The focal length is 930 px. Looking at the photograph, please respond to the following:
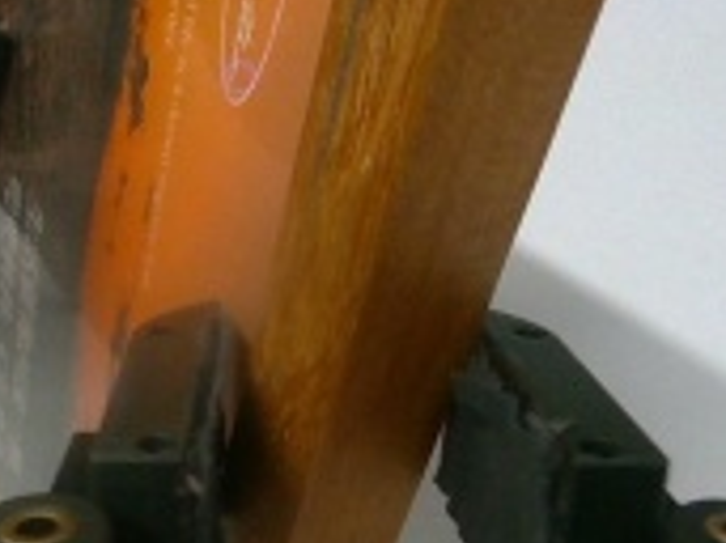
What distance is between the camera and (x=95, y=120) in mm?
119

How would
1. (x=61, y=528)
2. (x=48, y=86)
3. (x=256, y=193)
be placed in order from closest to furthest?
1. (x=61, y=528)
2. (x=256, y=193)
3. (x=48, y=86)

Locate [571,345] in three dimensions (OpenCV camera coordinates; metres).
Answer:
(0.048, 0.018, 0.223)

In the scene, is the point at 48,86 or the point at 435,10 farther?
the point at 48,86

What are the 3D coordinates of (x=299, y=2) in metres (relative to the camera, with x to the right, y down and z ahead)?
(-0.006, -0.023, 0.081)

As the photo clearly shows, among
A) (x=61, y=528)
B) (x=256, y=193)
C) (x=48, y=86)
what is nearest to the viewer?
(x=61, y=528)

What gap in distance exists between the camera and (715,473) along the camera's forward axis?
0.635ft

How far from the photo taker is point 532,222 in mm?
256

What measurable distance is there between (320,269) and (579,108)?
8.92 inches

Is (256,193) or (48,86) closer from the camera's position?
(256,193)

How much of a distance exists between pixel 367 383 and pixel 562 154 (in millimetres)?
205

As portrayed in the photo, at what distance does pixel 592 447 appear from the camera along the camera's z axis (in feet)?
0.249

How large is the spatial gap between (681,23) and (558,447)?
0.899ft

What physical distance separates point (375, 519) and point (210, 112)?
44mm

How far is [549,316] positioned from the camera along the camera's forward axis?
0.755 feet

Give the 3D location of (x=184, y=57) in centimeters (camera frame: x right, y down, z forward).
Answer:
(-1.8, -2.2, 9.5)

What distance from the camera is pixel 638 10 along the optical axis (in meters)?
0.328

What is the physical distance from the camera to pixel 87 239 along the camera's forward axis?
129 millimetres

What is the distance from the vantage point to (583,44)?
3.15 inches

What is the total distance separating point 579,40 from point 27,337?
0.117 meters

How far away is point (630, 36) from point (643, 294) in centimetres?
11.9

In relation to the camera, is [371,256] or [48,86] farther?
[48,86]

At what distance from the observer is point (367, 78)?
2.93 inches
